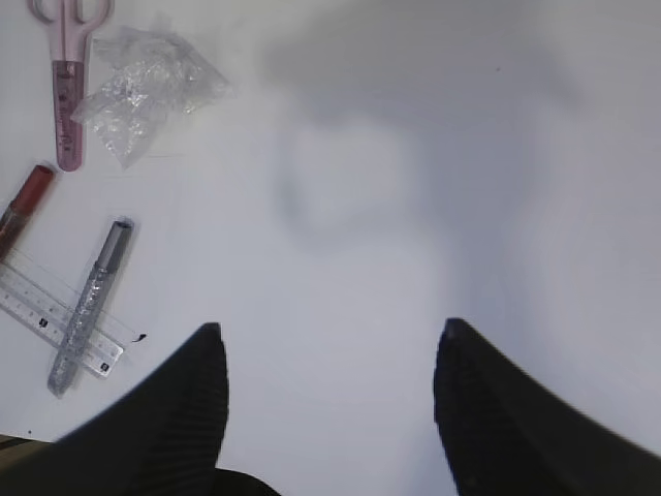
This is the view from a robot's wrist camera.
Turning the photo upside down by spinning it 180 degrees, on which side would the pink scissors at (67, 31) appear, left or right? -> Right.
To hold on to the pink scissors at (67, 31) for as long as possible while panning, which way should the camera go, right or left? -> Left.
